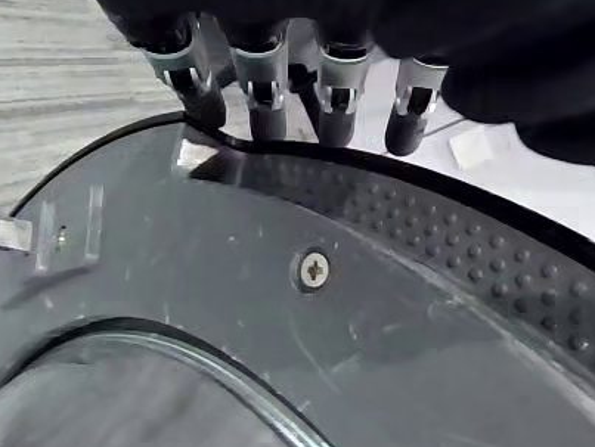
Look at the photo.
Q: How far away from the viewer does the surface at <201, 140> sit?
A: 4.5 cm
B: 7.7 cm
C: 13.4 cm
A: C
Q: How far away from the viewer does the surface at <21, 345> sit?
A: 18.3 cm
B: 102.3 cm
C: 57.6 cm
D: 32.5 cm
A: A
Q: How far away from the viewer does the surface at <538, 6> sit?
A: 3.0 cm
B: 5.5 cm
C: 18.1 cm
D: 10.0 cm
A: B
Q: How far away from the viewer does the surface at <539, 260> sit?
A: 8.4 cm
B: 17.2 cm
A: A
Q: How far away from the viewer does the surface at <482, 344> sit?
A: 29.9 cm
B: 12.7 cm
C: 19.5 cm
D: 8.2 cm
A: D
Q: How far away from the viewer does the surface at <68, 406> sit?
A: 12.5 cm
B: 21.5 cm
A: A
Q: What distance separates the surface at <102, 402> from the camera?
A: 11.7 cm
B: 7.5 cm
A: A
